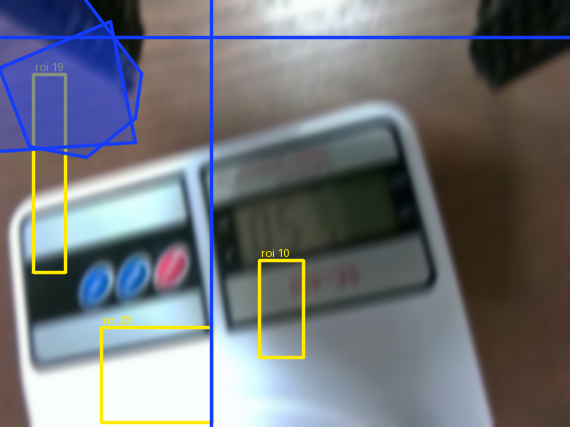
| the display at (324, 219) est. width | 20 mm |
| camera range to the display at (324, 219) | 131 mm |
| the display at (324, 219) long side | 52 mm |
